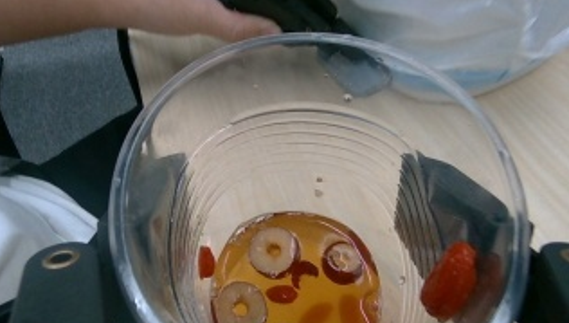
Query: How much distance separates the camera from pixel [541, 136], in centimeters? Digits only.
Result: 30.7
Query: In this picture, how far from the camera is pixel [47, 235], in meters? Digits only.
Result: 0.259
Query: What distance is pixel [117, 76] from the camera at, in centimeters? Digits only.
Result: 120.4
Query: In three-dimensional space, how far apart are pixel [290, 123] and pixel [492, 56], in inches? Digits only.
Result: 7.2
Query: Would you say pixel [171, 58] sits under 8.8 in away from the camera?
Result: No.
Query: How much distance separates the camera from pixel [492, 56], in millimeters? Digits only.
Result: 258
